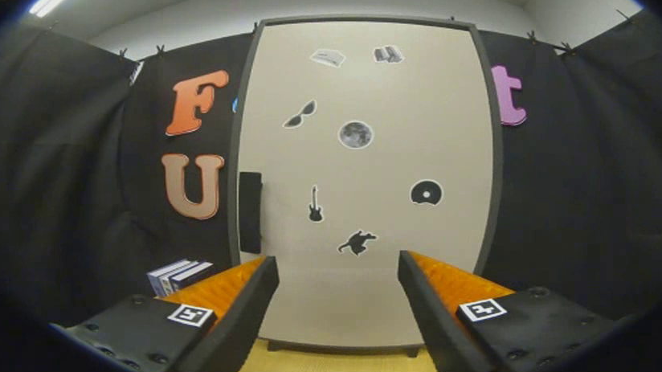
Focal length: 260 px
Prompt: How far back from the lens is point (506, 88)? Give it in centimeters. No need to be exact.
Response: Around 76 centimeters.

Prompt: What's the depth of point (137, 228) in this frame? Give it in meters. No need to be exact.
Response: Around 0.99 meters.

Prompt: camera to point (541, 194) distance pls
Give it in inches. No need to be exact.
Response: Around 29 inches.

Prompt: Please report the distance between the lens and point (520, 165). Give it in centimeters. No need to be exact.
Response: Around 75 centimeters.

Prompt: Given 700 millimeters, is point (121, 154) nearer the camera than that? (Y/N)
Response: N.

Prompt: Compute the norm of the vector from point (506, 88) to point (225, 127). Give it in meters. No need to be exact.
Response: Around 1.09 meters.

